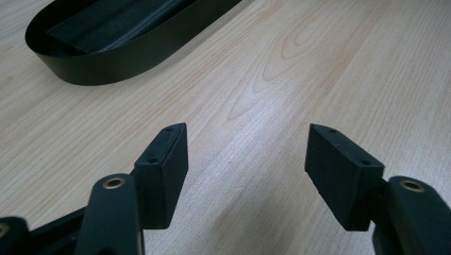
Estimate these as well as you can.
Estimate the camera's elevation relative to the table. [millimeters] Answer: Approx. 128 millimetres.
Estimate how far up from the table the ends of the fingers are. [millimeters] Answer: Approx. 31 millimetres.
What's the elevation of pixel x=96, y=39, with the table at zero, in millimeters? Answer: Approx. 22 millimetres.
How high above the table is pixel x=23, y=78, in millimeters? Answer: Approx. 0 millimetres.
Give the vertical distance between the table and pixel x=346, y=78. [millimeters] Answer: Approx. 0 millimetres.
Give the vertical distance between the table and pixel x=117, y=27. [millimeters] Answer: Approx. 21 millimetres.
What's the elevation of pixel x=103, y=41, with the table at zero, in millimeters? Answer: Approx. 21 millimetres.
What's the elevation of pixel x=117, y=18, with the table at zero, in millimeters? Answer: Approx. 22 millimetres.
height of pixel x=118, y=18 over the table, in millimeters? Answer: Approx. 22 millimetres.
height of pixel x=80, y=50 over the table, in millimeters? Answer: Approx. 21 millimetres.
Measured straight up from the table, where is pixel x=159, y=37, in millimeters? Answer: Approx. 22 millimetres.
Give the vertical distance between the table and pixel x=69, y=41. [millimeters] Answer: Approx. 22 millimetres.
